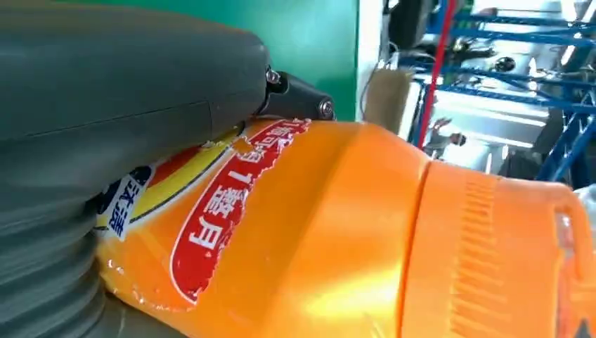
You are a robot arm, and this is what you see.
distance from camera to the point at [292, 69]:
53.7 cm
